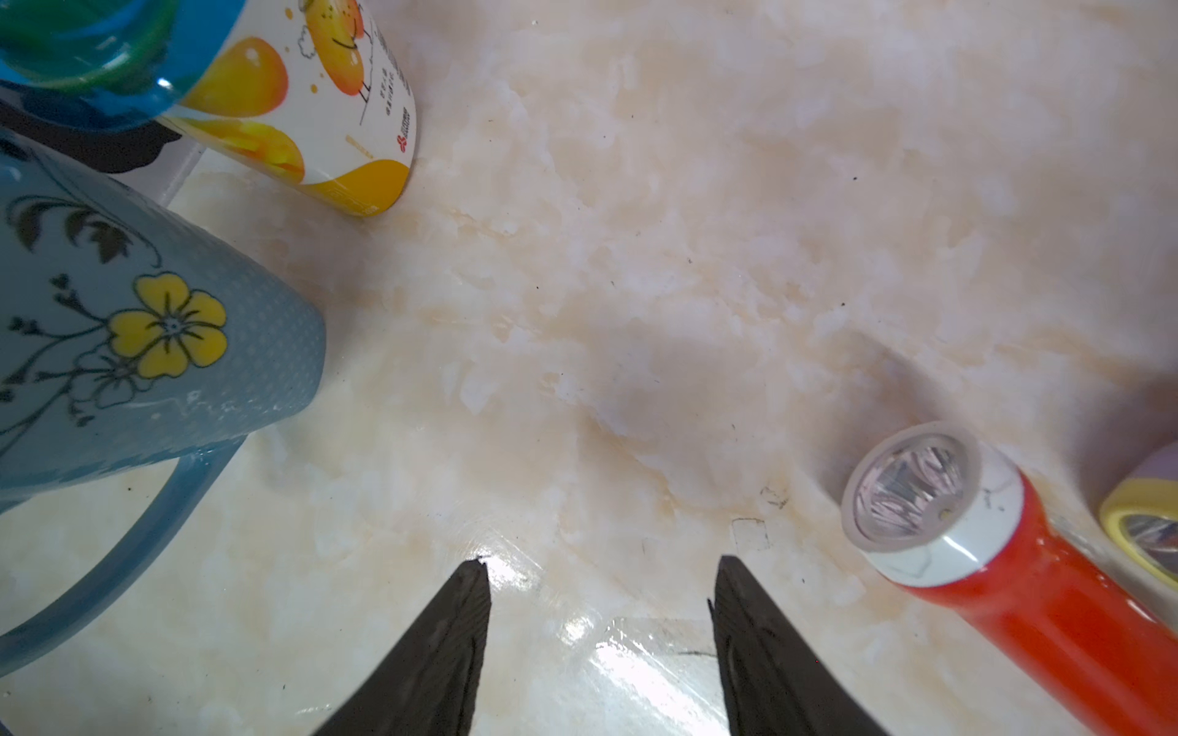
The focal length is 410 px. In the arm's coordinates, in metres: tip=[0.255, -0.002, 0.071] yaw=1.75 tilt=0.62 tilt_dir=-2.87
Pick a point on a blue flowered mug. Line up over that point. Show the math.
Blue flowered mug: at (127, 345)
Going straight down, the gripper lands at: (604, 523)
Gap right in the picture ≈ -0.103 m
Gap up in the picture ≈ 0.052 m
Picture right, in the arm's axes = (cos(yaw), sin(yaw)) = (cos(1.75), sin(1.75)) = (-0.178, 0.984)
Picture up, in the arm's axes = (-sin(yaw), cos(yaw)) = (-0.984, -0.178)
Move = gap right * picture right + gap up * picture up = -0.103 * (-0.178, 0.984) + 0.052 * (-0.984, -0.178) = (-0.033, -0.111) m
New position = tip + move = (0.255, -0.002) + (-0.033, -0.111) = (0.222, -0.113) m
Length of the move = sqrt((-0.033)^2 + (-0.111)^2) = 0.116 m
Lined up to begin with (within 0.02 m)? 0.116 >= 0.02, so no
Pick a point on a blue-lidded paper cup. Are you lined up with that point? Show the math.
Blue-lidded paper cup: at (299, 95)
Going straight down, the gripper lands at: (604, 523)
Gap right in the picture ≈ -0.082 m
Gap up in the picture ≈ 0.121 m
Picture right, in the arm's axes = (cos(yaw), sin(yaw)) = (cos(1.75), sin(1.75)) = (-0.178, 0.984)
Picture up, in the arm's axes = (-sin(yaw), cos(yaw)) = (-0.984, -0.178)
Move = gap right * picture right + gap up * picture up = -0.082 * (-0.178, 0.984) + 0.121 * (-0.984, -0.178) = (-0.104, -0.102) m
New position = tip + move = (0.255, -0.002) + (-0.104, -0.102) = (0.151, -0.104) m
Length of the move = sqrt((-0.104)^2 + (-0.102)^2) = 0.146 m
Lined up (within 0.02 m)? 0.146 >= 0.02, so no
